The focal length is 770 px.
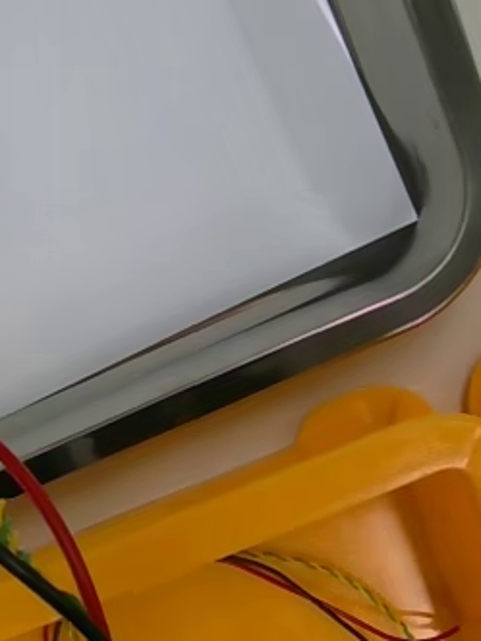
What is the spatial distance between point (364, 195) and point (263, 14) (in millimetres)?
61

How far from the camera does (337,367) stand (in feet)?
0.855

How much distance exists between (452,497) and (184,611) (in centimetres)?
10.6

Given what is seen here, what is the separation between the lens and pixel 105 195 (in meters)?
0.244

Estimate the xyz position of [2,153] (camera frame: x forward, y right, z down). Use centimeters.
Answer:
(23.9, -7.4, -5.2)

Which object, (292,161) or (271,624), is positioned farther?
(271,624)

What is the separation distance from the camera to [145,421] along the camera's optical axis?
8.92 inches

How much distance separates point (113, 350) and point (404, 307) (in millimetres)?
92

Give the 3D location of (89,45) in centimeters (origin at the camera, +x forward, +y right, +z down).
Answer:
(23.7, -4.5, -8.1)

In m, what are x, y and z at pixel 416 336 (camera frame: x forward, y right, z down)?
(0.262, 0.057, 0.006)

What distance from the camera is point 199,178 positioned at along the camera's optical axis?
0.245 metres

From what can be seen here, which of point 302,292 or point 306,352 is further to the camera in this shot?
point 302,292

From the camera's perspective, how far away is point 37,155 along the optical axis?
0.788ft

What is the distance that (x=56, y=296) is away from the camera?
24.6cm

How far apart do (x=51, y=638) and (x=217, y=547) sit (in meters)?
0.106

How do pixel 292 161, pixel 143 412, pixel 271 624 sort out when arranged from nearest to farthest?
pixel 143 412
pixel 292 161
pixel 271 624

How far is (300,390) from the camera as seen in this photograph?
261mm

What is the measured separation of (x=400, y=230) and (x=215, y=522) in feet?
0.356

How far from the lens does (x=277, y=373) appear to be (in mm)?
228

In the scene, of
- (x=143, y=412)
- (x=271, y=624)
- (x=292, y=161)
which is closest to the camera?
(x=143, y=412)

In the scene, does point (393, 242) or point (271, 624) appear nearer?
point (393, 242)

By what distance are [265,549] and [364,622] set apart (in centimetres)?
4.4

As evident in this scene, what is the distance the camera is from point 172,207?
0.246 m
